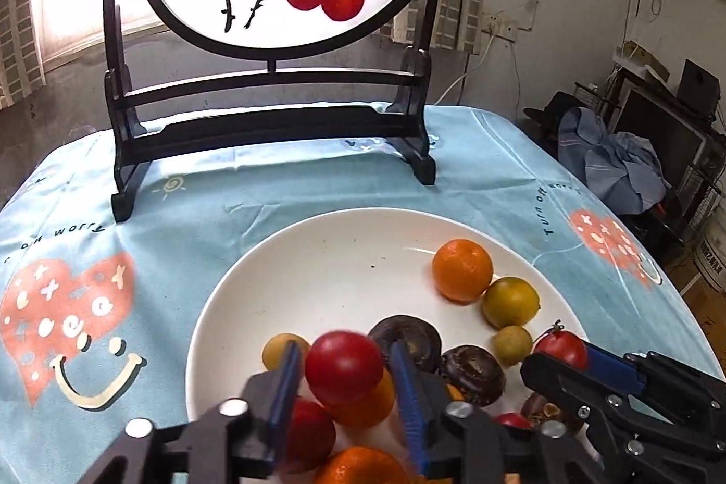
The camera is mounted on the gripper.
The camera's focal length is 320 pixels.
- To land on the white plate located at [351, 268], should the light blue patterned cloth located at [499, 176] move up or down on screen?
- Down.
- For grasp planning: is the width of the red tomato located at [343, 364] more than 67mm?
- No.
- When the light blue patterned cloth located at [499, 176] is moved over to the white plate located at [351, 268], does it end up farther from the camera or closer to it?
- Closer.
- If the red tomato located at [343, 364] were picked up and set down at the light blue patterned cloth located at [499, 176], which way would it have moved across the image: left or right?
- Right.
